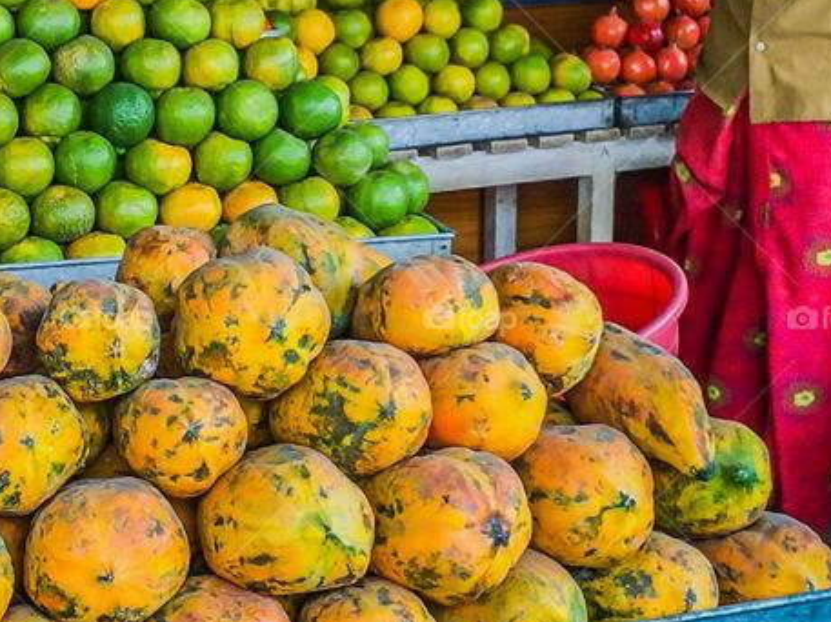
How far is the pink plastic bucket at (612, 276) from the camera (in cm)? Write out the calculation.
Edge pixels: (488, 267), (678, 353)
True size ≈ 39.1 cm
Size in the image = √((678 − 488)² + (353 − 267)²) = 209 px
Focal length ≈ 1670 px
Distance = focal length × true size / size in the image = 1670 × 39.1 / 209 = 312.4 cm
